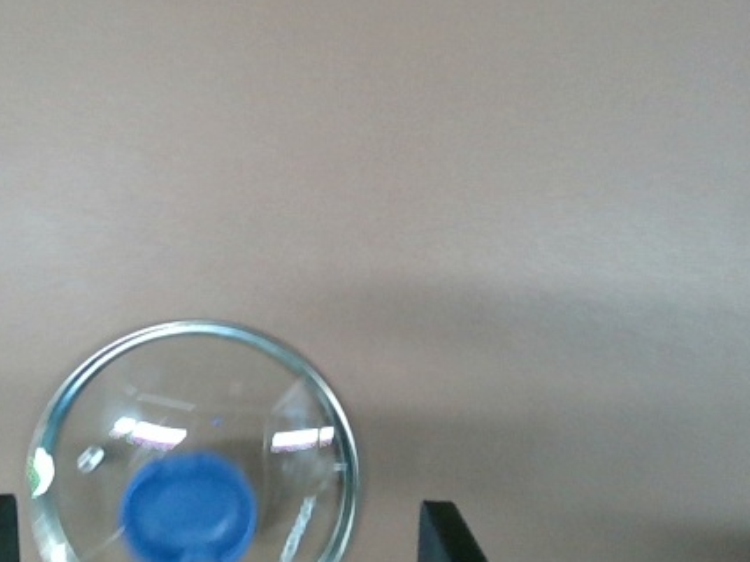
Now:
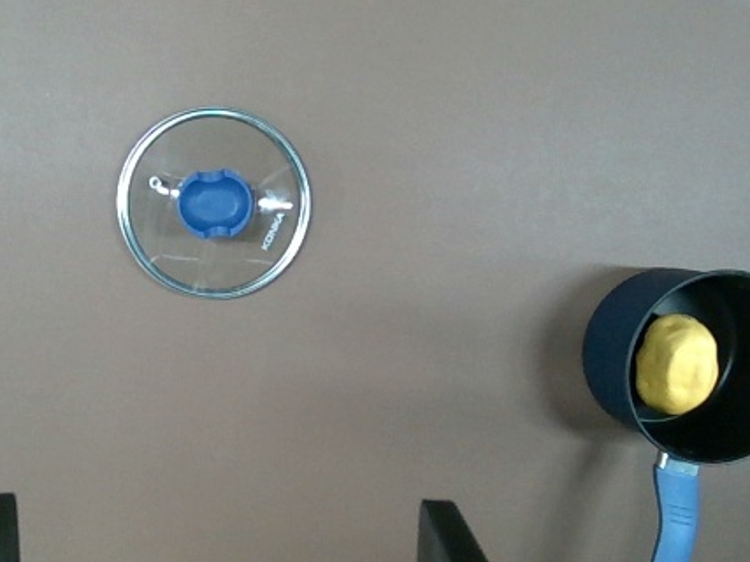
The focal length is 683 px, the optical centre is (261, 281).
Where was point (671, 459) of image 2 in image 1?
out of view
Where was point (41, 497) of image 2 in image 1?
out of view
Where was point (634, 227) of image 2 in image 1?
out of view
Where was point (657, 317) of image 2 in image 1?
out of view
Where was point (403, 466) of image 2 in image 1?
out of view
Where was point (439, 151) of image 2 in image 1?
[579, 368]
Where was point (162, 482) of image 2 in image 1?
out of view
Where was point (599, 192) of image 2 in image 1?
out of view
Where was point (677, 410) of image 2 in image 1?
out of view
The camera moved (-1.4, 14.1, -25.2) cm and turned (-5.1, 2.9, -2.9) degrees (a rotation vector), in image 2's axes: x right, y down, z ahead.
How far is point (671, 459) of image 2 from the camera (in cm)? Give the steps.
Same point in image 1: out of view, so can't triangulate
Depth by eye ≈ 59.1 cm
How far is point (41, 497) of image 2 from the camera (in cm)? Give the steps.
Same point in image 1: out of view, so can't triangulate
Depth by eye ≈ 63.4 cm
